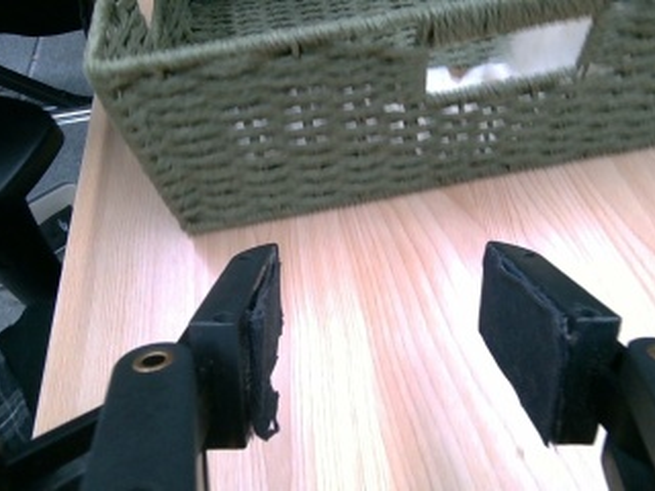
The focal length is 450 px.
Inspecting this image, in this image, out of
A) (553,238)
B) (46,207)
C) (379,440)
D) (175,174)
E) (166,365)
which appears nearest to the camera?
(166,365)

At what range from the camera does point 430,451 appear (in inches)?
8.12

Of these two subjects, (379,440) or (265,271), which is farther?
(379,440)

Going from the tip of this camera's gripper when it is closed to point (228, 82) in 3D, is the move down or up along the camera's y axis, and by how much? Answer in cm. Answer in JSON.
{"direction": "up", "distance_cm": 7.9}

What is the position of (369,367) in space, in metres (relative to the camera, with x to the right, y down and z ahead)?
(0.022, 0.063, 0.229)

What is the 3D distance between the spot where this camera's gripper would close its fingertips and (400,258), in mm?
151

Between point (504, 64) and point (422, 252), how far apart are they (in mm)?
176

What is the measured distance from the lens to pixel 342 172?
256 mm

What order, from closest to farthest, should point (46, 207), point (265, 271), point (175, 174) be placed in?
point (265, 271) < point (175, 174) < point (46, 207)

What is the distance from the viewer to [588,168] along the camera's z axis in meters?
0.282

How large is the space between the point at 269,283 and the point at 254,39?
0.138 meters

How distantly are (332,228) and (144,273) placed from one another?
116 mm

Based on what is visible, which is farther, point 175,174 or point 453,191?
point 453,191

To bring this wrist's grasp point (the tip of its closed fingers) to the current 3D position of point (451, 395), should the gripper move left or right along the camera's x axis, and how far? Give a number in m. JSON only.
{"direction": "right", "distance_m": 0.049}

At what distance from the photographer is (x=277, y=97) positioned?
210 mm

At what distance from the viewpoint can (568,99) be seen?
0.242 m

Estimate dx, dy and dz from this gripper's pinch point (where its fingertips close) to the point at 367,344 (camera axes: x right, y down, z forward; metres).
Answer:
(0.008, 0.046, 0.123)

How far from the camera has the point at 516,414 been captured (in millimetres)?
211

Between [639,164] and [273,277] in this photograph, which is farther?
[639,164]

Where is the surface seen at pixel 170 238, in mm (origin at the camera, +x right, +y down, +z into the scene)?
(-97, -4, 280)

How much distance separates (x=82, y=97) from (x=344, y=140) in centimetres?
134.2

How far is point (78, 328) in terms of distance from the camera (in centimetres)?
25.3

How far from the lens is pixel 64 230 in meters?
1.068

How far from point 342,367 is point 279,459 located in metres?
0.053

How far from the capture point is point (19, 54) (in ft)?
4.904

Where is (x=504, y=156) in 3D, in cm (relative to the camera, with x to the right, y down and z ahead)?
(10.9, -5.5, 26.9)

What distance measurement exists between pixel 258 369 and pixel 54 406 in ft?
0.681
